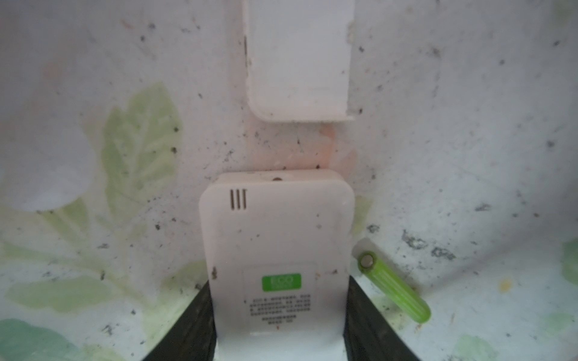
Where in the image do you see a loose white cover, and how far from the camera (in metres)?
[300,62], 0.070 metres

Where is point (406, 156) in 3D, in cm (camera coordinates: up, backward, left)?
(0.7, -8.4, -5.2)

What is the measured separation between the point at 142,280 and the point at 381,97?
127mm

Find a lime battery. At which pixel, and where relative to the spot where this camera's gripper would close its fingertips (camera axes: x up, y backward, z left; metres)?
(393, 290), offset (0.001, 0.002, -0.052)

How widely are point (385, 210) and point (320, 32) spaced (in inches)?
2.83

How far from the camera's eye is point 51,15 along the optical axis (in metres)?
0.066

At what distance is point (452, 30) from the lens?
7.2 cm

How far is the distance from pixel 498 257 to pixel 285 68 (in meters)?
0.132

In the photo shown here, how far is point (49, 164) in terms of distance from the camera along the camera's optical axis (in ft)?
0.257

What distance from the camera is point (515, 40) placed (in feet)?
0.243

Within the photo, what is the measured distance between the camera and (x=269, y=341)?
0.274 feet

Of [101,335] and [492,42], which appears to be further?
[101,335]

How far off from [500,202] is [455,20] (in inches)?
2.99

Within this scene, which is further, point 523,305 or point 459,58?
point 523,305

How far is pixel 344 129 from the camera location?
0.080 meters

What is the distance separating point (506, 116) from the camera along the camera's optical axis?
81 millimetres

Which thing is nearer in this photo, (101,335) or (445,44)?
(445,44)

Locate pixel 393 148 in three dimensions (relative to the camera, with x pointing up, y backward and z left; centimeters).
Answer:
(1.0, -8.3, -4.6)

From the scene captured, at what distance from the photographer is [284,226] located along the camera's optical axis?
0.072 meters
